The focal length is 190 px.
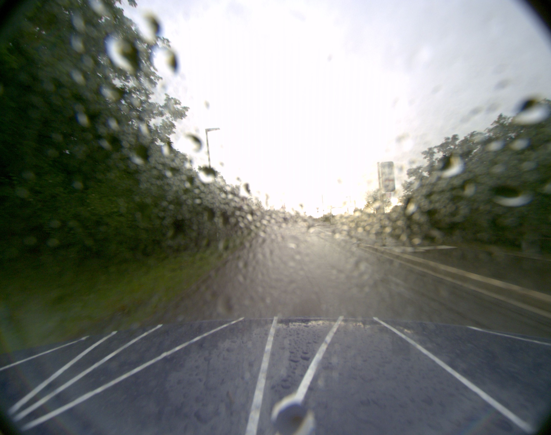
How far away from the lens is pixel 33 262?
5.18m

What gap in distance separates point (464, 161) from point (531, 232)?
5.82m

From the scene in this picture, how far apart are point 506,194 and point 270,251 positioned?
8.53 meters

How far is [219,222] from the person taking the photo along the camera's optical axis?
34.2 ft

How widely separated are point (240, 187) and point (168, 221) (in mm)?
22107

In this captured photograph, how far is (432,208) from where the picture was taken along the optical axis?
7.82 metres

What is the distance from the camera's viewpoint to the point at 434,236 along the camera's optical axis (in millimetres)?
9433

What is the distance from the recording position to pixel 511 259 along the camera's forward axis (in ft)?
17.4

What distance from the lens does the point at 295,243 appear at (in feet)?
37.6

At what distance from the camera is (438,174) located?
9516 mm

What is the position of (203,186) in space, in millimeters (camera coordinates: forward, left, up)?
(11340, 4298, 1957)

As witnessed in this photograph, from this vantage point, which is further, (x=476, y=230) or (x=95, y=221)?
(x=476, y=230)

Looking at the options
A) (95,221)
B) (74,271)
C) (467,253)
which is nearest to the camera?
(95,221)

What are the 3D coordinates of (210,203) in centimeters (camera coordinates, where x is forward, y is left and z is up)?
(943, 323, 77)

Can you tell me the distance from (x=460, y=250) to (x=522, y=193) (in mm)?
2488

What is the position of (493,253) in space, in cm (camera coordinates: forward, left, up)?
(597, -668, -104)

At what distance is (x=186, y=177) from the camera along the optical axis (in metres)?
12.2

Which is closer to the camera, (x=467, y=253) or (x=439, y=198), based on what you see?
(x=467, y=253)

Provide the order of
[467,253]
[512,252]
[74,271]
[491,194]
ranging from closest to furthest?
[74,271], [512,252], [491,194], [467,253]

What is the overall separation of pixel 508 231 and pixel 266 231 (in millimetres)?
18203

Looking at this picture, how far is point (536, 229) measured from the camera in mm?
5421

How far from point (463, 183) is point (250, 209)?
15.7 meters

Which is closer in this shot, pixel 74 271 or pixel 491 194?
pixel 74 271
